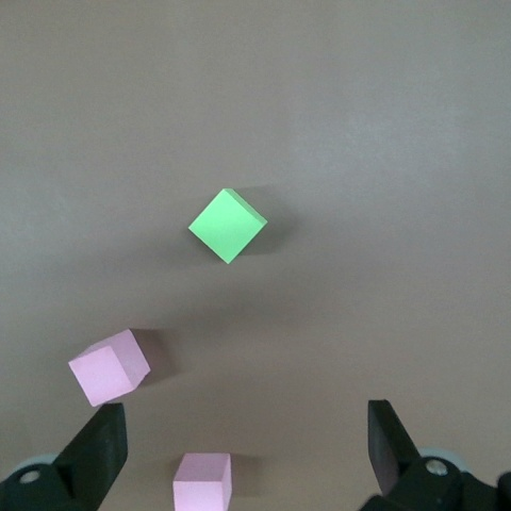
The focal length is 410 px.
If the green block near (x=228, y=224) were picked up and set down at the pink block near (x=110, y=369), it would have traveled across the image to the left.
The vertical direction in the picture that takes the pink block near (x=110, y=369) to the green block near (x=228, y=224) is up.
